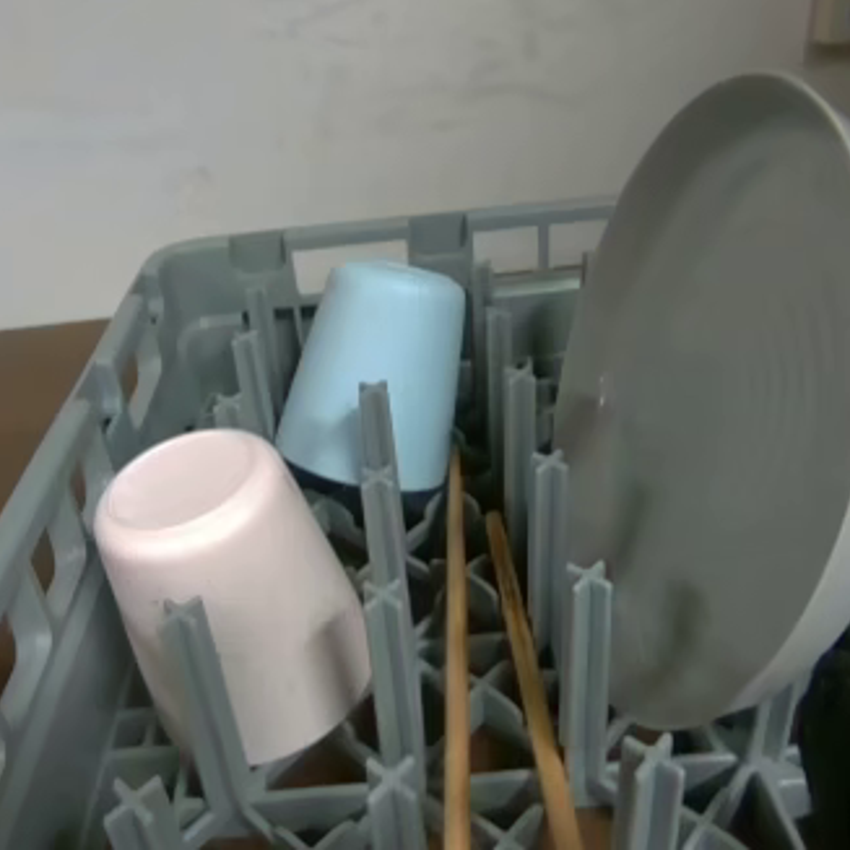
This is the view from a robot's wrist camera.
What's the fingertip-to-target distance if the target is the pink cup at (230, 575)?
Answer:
about 5.8 in
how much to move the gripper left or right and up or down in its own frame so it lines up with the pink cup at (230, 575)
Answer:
1.7 in left, then 3.0 in down
